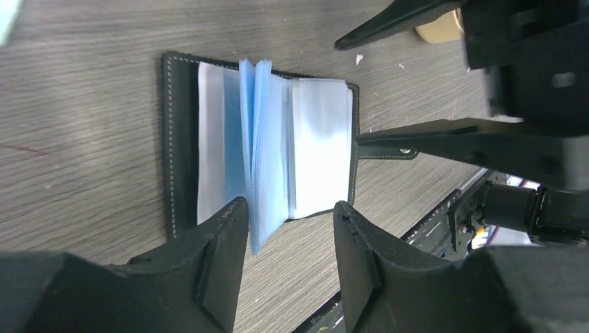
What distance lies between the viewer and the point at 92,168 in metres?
0.14

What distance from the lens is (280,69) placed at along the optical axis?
199 millimetres

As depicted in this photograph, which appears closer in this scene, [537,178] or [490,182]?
[537,178]

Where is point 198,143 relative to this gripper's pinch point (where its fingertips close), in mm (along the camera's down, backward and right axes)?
(-32, -18, -51)

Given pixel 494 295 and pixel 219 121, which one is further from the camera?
pixel 219 121

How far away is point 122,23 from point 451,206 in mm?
409

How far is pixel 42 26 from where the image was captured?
122 millimetres

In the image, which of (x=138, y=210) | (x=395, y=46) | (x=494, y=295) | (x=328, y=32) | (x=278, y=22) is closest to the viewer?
(x=494, y=295)

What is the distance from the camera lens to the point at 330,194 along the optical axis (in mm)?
234

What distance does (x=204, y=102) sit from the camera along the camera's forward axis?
0.17 meters

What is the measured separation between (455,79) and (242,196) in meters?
0.33

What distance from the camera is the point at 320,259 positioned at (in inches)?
9.74

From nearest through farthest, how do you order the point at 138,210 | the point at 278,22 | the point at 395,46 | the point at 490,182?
the point at 138,210, the point at 278,22, the point at 395,46, the point at 490,182

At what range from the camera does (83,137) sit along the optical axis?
135mm

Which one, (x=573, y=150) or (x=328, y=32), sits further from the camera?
(x=328, y=32)

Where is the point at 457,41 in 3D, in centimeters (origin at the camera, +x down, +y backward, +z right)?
(-15.2, -35.7, 19.6)

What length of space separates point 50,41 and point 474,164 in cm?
20.1

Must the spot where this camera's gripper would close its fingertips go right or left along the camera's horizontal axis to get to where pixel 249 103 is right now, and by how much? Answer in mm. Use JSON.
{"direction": "left", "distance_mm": 19}

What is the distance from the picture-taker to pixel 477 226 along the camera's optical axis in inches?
17.01

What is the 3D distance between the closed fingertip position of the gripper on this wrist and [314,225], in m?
0.09

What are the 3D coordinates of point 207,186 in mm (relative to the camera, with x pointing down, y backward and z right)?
(11, -174, -50)

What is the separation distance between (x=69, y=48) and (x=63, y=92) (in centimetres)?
1.9

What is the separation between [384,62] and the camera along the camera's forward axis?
27.2cm

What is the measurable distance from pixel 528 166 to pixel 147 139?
0.18 m

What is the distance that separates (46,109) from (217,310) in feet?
0.37

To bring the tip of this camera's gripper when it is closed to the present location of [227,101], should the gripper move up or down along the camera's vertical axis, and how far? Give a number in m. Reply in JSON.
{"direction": "up", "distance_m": 0.056}

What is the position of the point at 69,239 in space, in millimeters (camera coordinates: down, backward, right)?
(33, -137, -103)
